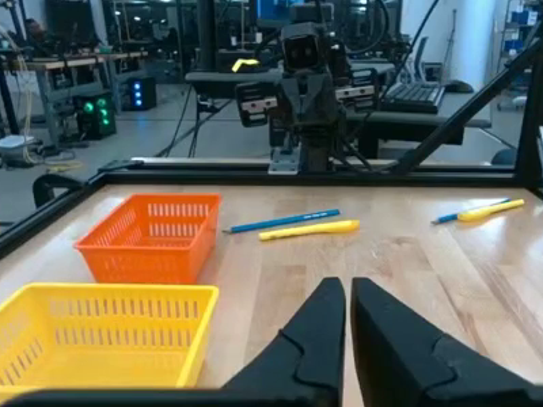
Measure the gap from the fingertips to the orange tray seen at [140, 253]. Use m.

0.340

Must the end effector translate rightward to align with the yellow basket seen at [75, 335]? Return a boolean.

false

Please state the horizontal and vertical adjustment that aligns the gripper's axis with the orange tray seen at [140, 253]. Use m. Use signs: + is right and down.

[-0.167, 0.109]

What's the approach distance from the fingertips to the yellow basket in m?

0.203

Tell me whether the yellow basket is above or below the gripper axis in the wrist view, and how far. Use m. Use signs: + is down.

0.150

